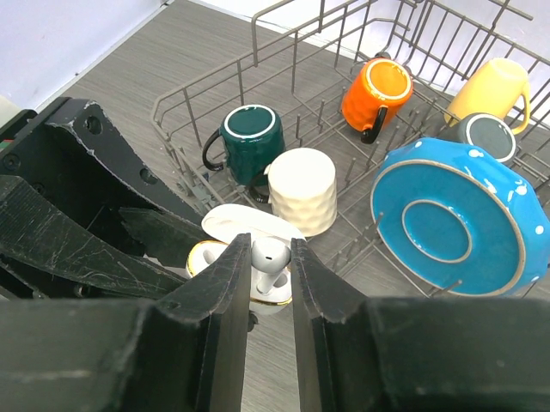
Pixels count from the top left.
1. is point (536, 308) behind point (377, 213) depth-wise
nope
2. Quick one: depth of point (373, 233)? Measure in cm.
48.6 centimeters
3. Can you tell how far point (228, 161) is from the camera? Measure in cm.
48.3 centimeters
